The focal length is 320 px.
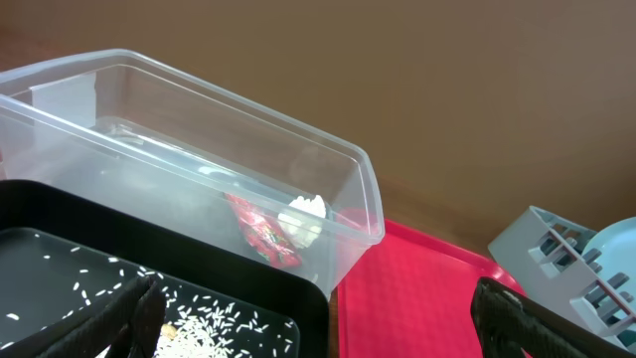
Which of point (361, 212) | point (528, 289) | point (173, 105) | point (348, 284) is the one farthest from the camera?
point (528, 289)

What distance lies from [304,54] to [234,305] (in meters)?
0.423

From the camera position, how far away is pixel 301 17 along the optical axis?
0.517m

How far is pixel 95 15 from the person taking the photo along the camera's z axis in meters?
0.515

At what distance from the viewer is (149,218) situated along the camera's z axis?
10.41 inches

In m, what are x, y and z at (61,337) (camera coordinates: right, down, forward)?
(-0.049, 0.030, 0.061)

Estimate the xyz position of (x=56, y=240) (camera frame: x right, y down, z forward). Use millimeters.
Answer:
(-211, 48, 255)

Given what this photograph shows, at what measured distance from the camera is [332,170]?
42.2 centimetres

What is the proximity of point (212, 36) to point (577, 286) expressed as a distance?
0.647 metres

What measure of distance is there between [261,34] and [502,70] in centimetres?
41.7

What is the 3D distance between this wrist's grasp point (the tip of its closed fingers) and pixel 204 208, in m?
0.183

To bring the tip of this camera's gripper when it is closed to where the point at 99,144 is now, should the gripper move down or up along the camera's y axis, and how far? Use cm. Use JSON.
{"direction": "up", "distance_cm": 5.8}

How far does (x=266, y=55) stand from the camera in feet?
1.793

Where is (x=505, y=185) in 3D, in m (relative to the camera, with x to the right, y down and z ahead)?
(0.391, 0.012, 0.674)

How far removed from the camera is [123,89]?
376 millimetres

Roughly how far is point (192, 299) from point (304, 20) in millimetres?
446

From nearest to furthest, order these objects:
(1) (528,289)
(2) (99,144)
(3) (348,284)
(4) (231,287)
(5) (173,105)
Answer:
(2) (99,144) < (4) (231,287) < (3) (348,284) < (5) (173,105) < (1) (528,289)

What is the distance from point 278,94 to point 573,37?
0.506m

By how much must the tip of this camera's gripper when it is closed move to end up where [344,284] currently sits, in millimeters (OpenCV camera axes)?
(28, 79, 252)

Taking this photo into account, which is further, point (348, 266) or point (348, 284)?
point (348, 284)

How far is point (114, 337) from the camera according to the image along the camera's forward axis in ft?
0.244

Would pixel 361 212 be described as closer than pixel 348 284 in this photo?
Yes

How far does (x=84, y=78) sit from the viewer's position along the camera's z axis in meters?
0.315

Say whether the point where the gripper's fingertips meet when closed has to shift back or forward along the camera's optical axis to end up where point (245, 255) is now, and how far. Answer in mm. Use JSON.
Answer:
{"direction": "forward", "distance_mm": 182}

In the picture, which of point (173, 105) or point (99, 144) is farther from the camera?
point (173, 105)

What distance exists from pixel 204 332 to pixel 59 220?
0.146 m

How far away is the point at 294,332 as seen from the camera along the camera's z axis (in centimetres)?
27.6
